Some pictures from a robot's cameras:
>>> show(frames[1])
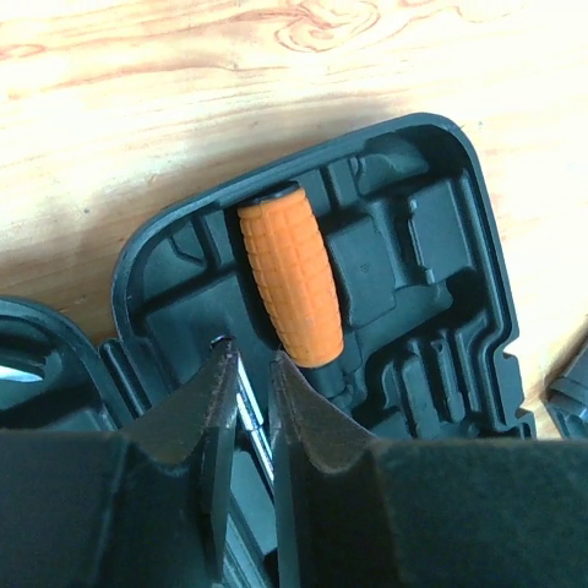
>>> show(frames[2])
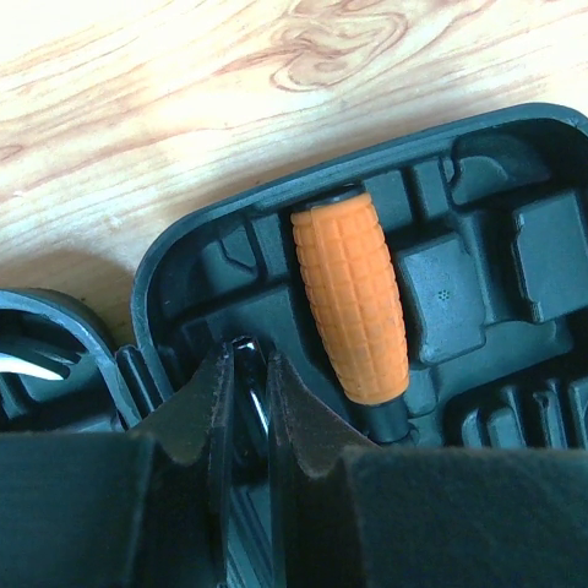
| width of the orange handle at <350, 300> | 2.3 cm |
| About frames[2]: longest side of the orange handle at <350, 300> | 5.8 cm |
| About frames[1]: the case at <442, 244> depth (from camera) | 18.7 cm |
